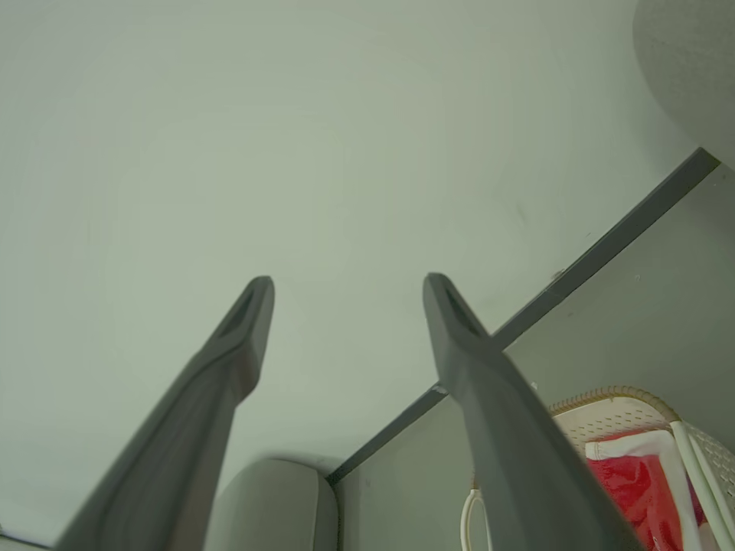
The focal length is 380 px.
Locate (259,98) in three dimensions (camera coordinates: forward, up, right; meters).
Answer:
(0.462, 0.224, -0.135)

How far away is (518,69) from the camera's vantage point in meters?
0.45

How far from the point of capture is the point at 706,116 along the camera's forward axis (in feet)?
0.93

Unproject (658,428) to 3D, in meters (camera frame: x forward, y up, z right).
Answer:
(0.416, -0.159, 0.303)

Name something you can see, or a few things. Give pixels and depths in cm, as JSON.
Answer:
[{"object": "basket", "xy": [611, 409], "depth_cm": 42.5}]

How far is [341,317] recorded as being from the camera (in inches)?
29.26

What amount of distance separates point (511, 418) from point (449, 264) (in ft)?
1.94

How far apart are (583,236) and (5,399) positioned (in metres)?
1.40

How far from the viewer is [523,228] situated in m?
0.60

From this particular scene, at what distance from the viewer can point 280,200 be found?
56.3 centimetres

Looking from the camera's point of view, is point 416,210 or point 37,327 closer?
point 416,210

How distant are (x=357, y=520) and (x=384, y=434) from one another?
25.9 cm

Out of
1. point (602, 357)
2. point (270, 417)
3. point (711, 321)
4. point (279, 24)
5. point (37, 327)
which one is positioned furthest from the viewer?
point (270, 417)

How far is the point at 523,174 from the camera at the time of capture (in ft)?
1.77

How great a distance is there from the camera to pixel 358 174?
0.54 m

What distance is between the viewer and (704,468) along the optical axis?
0.31 metres

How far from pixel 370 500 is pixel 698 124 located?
106.6 centimetres
